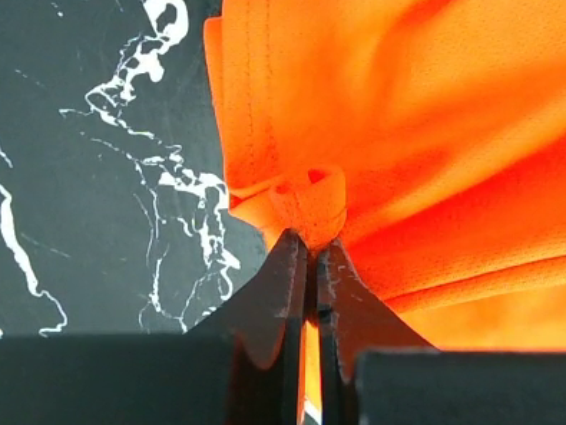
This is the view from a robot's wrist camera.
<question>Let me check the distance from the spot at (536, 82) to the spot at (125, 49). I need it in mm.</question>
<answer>around 146 millimeters</answer>
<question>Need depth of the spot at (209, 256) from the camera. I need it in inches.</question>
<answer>around 9.5 inches</answer>
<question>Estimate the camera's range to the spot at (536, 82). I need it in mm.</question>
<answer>around 150 millimeters</answer>
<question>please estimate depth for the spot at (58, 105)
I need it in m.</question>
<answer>around 0.225 meters</answer>
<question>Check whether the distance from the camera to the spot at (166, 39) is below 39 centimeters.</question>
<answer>yes</answer>
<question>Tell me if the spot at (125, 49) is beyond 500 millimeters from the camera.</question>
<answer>no</answer>
